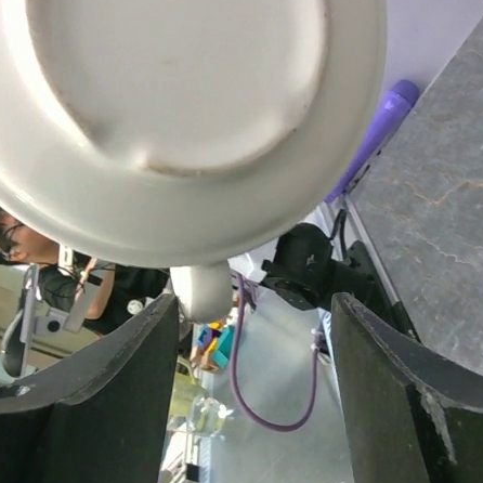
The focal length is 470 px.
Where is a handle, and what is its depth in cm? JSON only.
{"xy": [201, 292], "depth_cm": 12.4}
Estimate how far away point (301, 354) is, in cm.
67.9
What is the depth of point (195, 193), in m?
0.11
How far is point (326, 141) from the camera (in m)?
0.12
